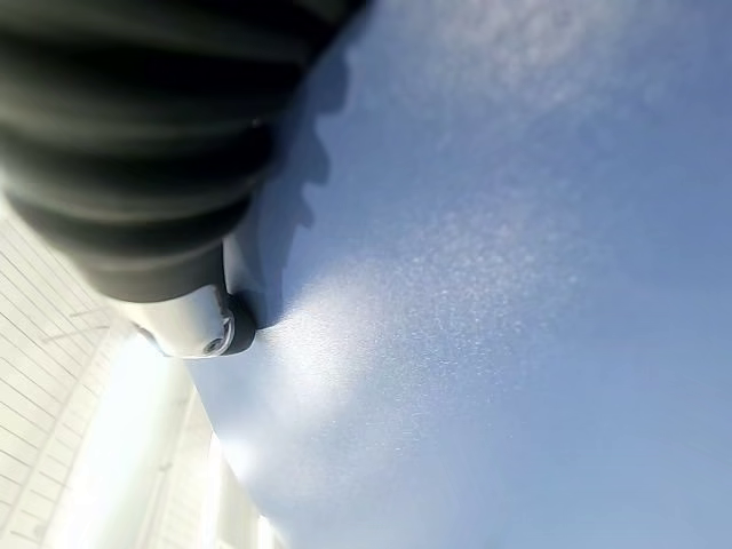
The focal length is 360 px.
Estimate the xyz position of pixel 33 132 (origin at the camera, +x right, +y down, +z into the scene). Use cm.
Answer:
(-4.6, -2.3, 5.3)

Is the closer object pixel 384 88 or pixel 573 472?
pixel 384 88

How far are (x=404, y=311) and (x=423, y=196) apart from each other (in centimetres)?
3.0

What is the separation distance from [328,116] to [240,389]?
4.03 inches

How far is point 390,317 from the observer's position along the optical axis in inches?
3.59

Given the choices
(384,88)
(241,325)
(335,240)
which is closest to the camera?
(384,88)

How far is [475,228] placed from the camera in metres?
0.07

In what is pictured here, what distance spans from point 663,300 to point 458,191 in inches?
1.61

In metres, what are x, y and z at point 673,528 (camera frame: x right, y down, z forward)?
(0.081, 0.059, 0.089)

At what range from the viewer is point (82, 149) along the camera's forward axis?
5.5cm

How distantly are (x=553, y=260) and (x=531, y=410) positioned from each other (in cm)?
4.1

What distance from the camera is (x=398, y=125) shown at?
64 mm

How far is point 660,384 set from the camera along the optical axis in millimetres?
72

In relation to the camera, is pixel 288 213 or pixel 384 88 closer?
pixel 384 88

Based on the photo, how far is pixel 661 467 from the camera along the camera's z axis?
81 millimetres

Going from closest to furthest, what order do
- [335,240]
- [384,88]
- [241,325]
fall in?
[384,88], [335,240], [241,325]

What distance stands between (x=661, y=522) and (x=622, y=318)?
0.204ft

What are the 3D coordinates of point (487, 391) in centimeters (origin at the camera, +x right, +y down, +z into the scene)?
(3.5, 2.6, 9.3)

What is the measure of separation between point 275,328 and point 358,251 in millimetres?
41

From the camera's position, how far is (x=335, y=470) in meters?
0.14

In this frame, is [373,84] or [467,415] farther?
[467,415]

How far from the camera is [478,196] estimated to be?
6.6 centimetres

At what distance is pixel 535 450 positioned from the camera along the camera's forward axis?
95 mm
